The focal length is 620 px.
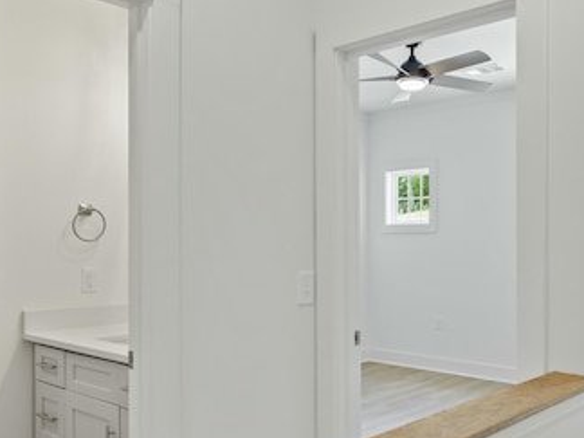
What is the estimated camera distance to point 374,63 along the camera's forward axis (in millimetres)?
5397

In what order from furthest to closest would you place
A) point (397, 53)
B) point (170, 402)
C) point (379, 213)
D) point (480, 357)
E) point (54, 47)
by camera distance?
point (379, 213), point (480, 357), point (397, 53), point (54, 47), point (170, 402)

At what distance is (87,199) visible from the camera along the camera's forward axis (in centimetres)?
345

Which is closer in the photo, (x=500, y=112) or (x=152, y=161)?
(x=152, y=161)

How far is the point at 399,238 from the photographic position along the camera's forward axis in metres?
6.96

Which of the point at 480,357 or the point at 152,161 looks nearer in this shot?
the point at 152,161

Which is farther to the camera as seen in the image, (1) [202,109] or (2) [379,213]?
(2) [379,213]

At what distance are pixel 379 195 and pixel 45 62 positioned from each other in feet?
14.8

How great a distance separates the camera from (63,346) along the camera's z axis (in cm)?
288

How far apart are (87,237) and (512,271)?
4027 millimetres

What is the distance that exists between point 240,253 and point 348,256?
47cm

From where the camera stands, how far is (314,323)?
2547 mm

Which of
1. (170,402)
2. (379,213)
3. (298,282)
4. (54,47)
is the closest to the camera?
(170,402)

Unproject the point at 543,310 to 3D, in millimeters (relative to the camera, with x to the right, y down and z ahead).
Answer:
(796, 291, 1852)

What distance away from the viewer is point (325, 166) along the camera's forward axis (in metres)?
2.52

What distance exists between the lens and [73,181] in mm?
3404

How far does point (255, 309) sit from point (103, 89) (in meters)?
1.79

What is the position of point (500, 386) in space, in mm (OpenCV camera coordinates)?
(2024, 1632, 5711)

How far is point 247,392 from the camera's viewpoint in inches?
89.7

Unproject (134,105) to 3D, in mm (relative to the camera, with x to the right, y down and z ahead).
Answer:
(-487, -356, 2084)

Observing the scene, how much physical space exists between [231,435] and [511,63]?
4208 millimetres

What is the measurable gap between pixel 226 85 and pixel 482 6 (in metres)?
0.93

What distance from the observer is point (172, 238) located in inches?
81.8
